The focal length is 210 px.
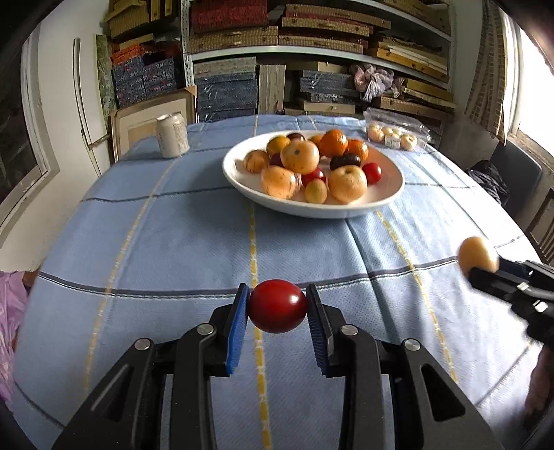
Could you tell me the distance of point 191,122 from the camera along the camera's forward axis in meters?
1.105

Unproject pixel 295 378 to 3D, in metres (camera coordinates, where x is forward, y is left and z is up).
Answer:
(0.123, -0.012, -0.098)

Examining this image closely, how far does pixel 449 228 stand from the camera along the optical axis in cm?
23.2

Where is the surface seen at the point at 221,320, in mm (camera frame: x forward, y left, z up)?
(88, 26, -38)

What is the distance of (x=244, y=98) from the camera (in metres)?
1.135

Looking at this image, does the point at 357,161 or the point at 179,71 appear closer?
the point at 357,161

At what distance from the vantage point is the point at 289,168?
0.772 feet

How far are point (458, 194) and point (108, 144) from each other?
5.972 ft

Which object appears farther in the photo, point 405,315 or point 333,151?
point 333,151

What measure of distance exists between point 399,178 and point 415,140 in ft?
0.980

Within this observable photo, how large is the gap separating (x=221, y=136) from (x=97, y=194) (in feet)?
1.012

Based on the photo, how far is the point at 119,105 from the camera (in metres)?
1.004

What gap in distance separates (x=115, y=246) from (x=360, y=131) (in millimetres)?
601

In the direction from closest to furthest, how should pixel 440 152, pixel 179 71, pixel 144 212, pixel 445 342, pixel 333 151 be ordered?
pixel 445 342
pixel 144 212
pixel 333 151
pixel 179 71
pixel 440 152

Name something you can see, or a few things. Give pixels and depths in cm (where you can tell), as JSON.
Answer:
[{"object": "tan round fruit", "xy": [478, 255]}, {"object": "small red fruit", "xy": [278, 306], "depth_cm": 10.6}, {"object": "white bowl", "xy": [388, 200], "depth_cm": 20.5}, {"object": "can", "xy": [172, 135], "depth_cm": 34.9}, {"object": "blue checked tablecloth", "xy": [173, 242], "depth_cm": 21.5}]

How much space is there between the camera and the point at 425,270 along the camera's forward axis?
185 millimetres

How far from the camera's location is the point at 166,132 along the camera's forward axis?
34.0 centimetres

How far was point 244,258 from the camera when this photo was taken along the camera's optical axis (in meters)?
0.200
